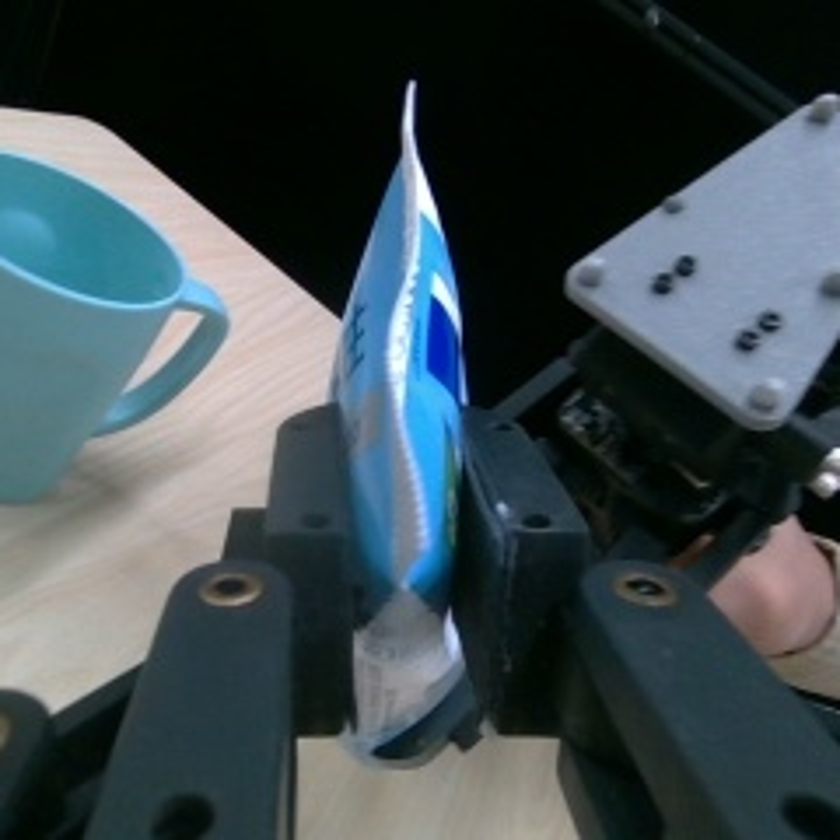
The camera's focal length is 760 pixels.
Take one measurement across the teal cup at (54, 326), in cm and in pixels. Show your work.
Actual size ≈ 12.2 cm
Opposite edges: (11, 501), (90, 182)
Apparent size = √((90 - 11)² + (501 - 182)²) = 329 px
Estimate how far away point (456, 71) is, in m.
1.003
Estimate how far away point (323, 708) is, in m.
0.078
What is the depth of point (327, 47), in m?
1.073
